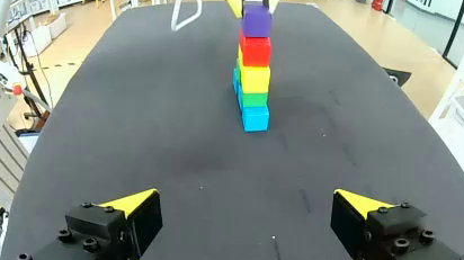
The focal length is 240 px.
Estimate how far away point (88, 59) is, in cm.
43.8
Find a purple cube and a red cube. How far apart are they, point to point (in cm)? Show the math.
Purple cube: at (256, 19), depth ≈ 25.1 cm
Red cube: at (256, 50), depth ≈ 26.0 cm
Gap in the image plane ≈ 3.3 cm
Depth gap = 26.0 − 25.1 = 0.9 cm
Straight-line distance = √(gap in the image plane² + depth gap²) = √(3.3² + 0.9²) = 3.4 cm
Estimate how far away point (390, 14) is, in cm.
370.6
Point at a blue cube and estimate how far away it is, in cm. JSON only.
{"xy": [256, 117], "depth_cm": 30.4}
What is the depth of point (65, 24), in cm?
259.0
